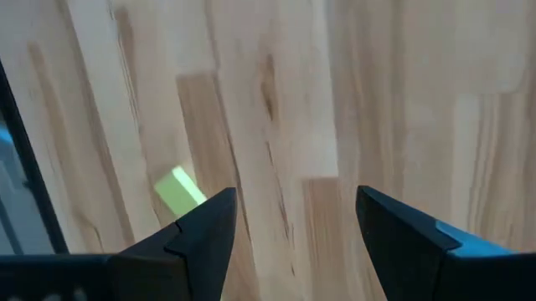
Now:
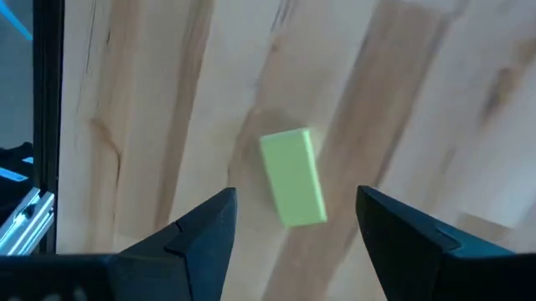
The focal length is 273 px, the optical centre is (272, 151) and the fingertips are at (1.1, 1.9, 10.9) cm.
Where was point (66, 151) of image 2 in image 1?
[68, 239]
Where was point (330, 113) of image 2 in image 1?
[187, 151]
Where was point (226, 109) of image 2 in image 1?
[134, 175]
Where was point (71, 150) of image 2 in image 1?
[70, 237]
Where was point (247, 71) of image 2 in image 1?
[134, 149]
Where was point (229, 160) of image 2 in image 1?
[151, 206]
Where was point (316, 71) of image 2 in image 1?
[167, 132]
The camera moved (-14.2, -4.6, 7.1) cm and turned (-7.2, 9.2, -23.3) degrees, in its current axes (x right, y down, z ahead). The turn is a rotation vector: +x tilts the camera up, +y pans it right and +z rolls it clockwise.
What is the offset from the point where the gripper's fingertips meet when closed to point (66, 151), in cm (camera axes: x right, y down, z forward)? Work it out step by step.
Same point in image 1: (68, 239)
Lens distortion: small
With the camera's turn undone = (68, 239) rotated by (7.2, -9.2, 23.3) degrees = (-21, 105)
Shift in x = -21 - 66 = -87 px
Pixels from centre = -21 - 272 = -293 px
Depth = (focal length × move right - pixels from centre × move ahead) / shift = (273 × (-14.2) - (-293) × 7.1) / (-87) = (-3876.6 - (-2080.3)) / (-87) = -1796.3 / (-87) = 20.6 cm
Right of the camera ≈ -15.7 cm
Down from the camera ≈ 0.0 cm
Offset = (right, down, depth) - fingertips = (-15.7, 0.0, 20.6) - (1.1, 1.9, 10.9) = (-16.8, -1.9, 9.7) cm
Is that point where the fingertips would close? no
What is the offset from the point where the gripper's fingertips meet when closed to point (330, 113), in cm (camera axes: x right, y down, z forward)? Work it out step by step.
Same point in image 1: (187, 151)
Lens distortion: small
With the camera's turn undone = (187, 151) rotated by (7.2, -9.2, 23.3) degrees = (150, 70)
Shift in x = 150 - 330 = -180 px
Pixels from centre = 150 - 272 = -122 px
Depth = (focal length × move right - pixels from centre × move ahead) / shift = (273 × (-14.2) - (-122) × 7.1) / (-180) = (-3876.6 - (-866.2)) / (-180) = -3010.4 / (-180) = 16.7 cm
Right of the camera = (x - centre x) × depth / focal length = (330 - 272) × 16.7 / 273 = 3.5 cm
Down from the camera = (y - centre y) × depth / focal length = (113 - 151) × 16.7 / 273 = -2.3 cm
Offset = (right, down, depth) - fingertips = (3.5, -2.3, 16.7) - (1.1, 1.9, 10.9) = (2.4, -4.2, 5.8) cm
Is that point where the fingertips would close? no
